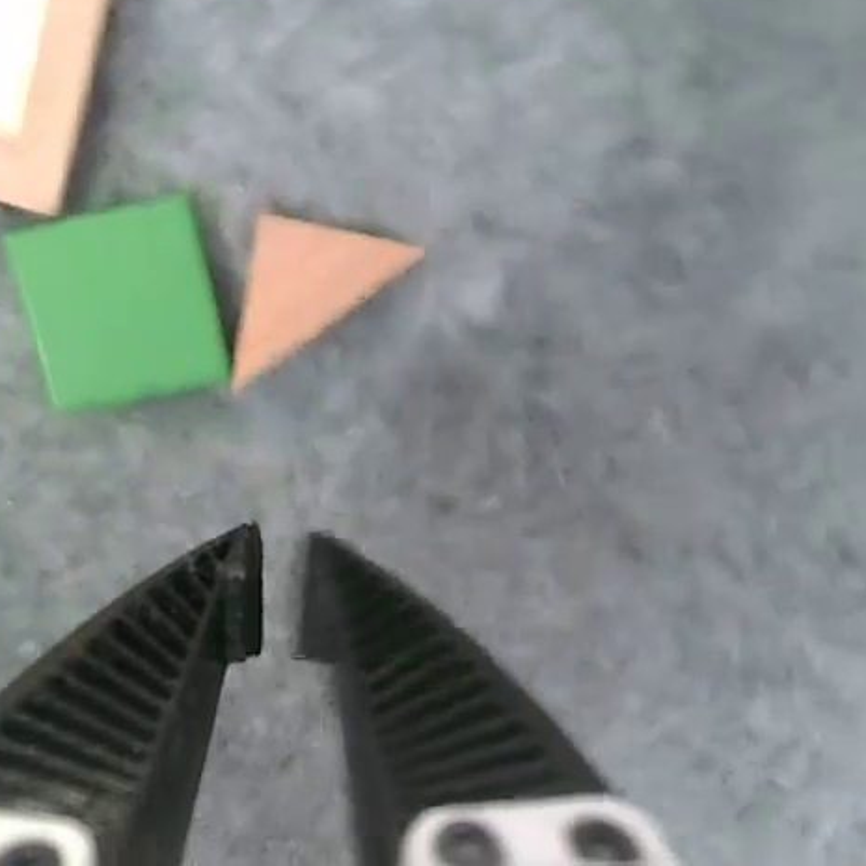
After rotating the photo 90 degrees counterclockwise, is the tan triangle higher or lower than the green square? higher
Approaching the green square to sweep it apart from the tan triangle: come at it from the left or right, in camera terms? right
